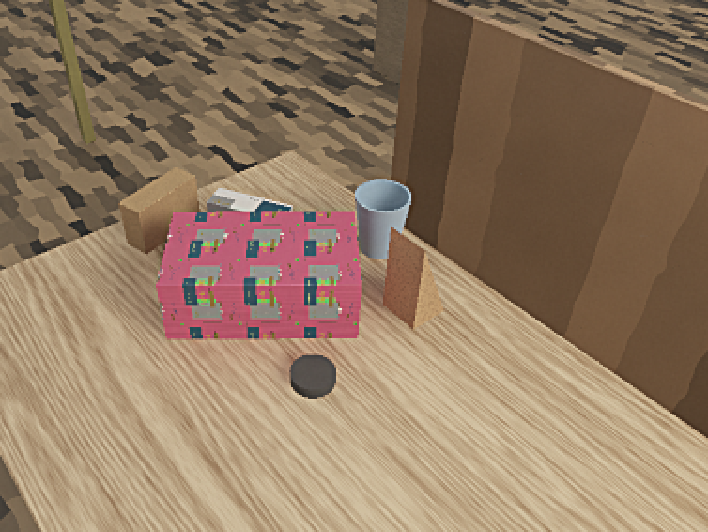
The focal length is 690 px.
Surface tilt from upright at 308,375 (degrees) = 90 deg
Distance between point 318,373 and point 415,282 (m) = 0.157 m
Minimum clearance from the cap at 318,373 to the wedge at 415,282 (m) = 0.122 m
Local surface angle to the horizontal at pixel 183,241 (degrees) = 0 deg
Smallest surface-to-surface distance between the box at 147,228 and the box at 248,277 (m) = 0.054 m
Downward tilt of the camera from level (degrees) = 41 deg
